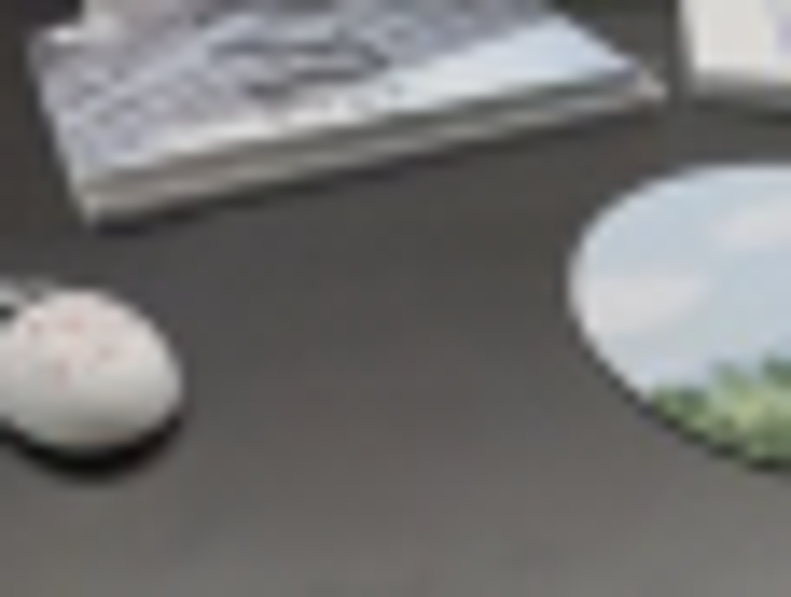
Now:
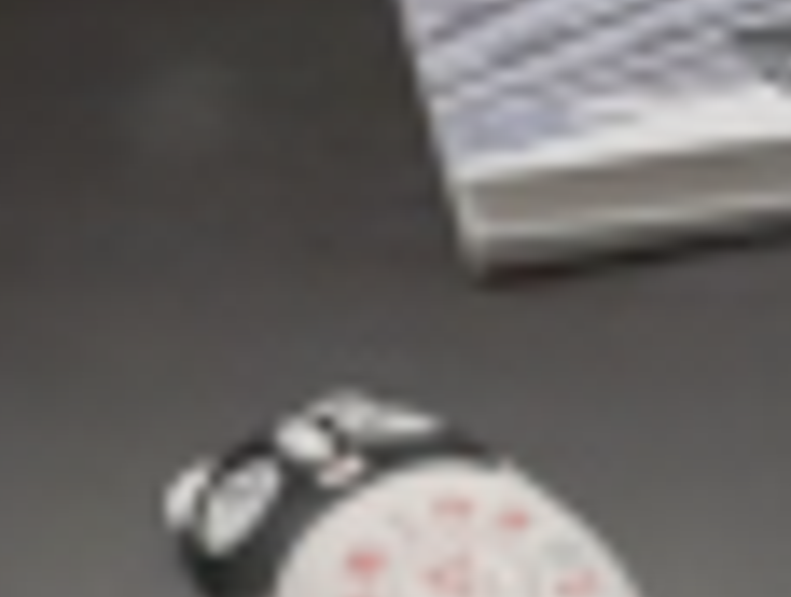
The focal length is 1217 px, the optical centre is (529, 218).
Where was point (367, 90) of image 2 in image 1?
[23, 143]
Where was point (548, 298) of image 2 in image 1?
[130, 239]
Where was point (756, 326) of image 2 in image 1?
[244, 241]
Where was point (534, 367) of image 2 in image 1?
[122, 272]
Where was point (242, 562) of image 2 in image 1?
out of view
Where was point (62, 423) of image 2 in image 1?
out of view
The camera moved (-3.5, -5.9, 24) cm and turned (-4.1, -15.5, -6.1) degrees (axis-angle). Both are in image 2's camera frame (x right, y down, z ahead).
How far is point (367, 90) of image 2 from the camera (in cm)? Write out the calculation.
Same point in image 1: (23, 143)
Lens distortion: too large to triangulate
Estimated depth: about 39.7 cm
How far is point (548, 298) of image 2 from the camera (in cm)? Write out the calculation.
Same point in image 1: (130, 239)
Lens distortion: too large to triangulate
Estimated depth: about 30.3 cm
